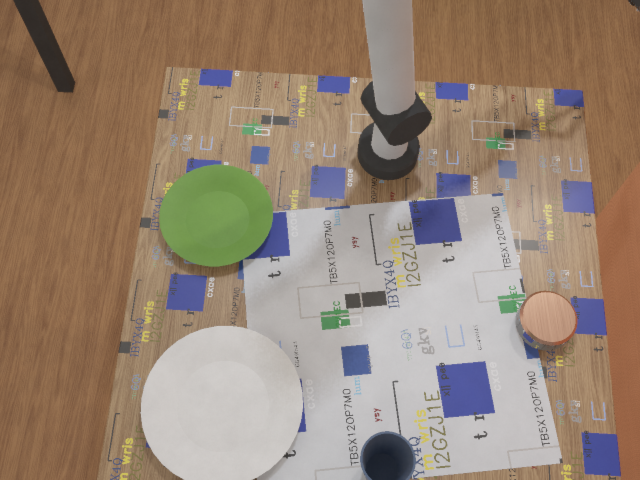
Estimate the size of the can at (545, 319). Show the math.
Physical size ≈ 8.3 cm
Endpoints: (525, 299), (566, 341)
Size in the image = √((566 − 525)² + (341 − 299)²) = 59 px
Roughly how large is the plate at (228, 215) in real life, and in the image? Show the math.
Physical size ≈ 17.7 cm
Endpoints: (159, 215), (272, 215)
Size in the image = 272 − 159 = 113 px
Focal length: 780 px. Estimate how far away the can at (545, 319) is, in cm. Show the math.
Distance from the camera = focal length × physical size / size in the image = 780 × 8.3 / 59 = 109.7 cm
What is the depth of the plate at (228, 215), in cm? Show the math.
Distance from the camera = focal length × physical size / size in the image = 780 × 17.7 / 113 = 122.2 cm
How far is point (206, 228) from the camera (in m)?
1.236
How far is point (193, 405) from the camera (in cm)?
112.0
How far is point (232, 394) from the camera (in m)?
1.127
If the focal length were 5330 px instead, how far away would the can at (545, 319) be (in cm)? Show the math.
Distance from the camera = focal length × physical size / size in the image = 5330 × 8.3 / 59 = 749.8 cm
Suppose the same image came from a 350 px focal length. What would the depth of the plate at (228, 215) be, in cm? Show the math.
Distance from the camera = focal length × physical size / size in the image = 350 × 17.7 / 113 = 54.8 cm
